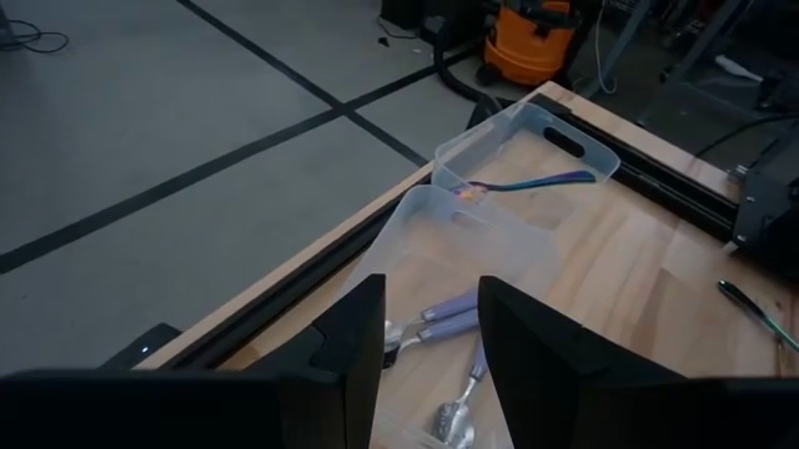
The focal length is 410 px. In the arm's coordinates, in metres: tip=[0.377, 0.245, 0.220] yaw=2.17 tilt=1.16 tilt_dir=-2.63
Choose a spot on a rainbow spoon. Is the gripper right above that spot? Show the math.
Rainbow spoon: pixel (537, 185)
Where the gripper would land: below the picture
Gap right in the picture: about 0.182 m
Gap up in the picture: about 0.308 m
Picture right, in the arm's axes = (cos(yaw), sin(yaw)) = (cos(2.17), sin(2.17)) = (-0.564, 0.826)
Picture up, in the arm's axes = (-sin(yaw), cos(yaw)) = (-0.826, -0.564)
Move = gap right * picture right + gap up * picture up = 0.182 * (-0.564, 0.826) + 0.308 * (-0.826, -0.564) = (-0.357, -0.023) m
Goal = tip + move = (0.377, 0.245) + (-0.357, -0.023) = (0.020, 0.222) m
Distance to move = sqrt((-0.357)^2 + (-0.023)^2) = 0.358 m
Lined up (within 0.02 m)? 0.358 >= 0.02, so no
